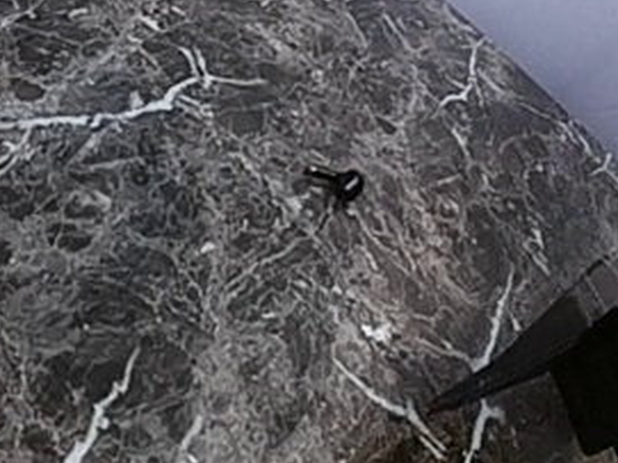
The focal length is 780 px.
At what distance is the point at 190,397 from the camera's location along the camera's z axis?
293mm

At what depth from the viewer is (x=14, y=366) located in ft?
0.843

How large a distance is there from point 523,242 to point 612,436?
0.193 m

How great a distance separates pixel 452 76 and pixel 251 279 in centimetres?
34.3

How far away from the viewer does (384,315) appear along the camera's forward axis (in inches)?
15.33

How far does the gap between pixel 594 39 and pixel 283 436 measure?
0.618 m

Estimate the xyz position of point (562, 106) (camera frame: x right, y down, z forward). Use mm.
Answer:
(252, -116, 742)

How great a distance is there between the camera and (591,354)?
0.359m

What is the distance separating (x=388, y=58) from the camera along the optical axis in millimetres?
579

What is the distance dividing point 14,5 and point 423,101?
0.306 m

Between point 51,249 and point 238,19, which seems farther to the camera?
point 238,19

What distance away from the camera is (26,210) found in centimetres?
30.0

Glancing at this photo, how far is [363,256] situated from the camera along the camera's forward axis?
0.410 m

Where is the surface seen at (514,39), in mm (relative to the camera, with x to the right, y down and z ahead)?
(225, -196, 805)

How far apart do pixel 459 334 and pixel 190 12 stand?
24.8 cm

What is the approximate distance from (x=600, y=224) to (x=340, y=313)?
335 mm

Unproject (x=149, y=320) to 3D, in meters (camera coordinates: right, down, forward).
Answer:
(-0.062, 0.036, 0.304)

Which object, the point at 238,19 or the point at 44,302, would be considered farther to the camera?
the point at 238,19

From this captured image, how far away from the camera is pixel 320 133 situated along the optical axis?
461mm

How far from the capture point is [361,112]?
503mm
